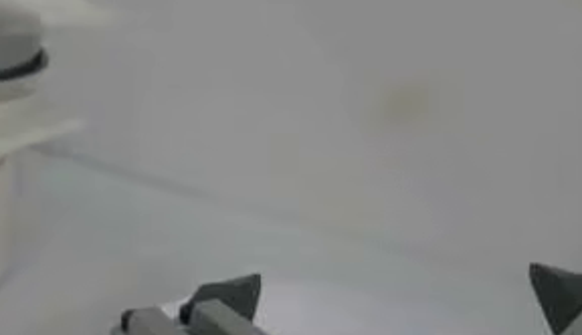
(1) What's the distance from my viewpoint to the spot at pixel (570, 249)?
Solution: 64.9 cm
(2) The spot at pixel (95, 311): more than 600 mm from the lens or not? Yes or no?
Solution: no
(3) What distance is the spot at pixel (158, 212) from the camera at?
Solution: 62.1 cm
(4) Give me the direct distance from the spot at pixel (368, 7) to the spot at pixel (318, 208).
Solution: 20.4 cm
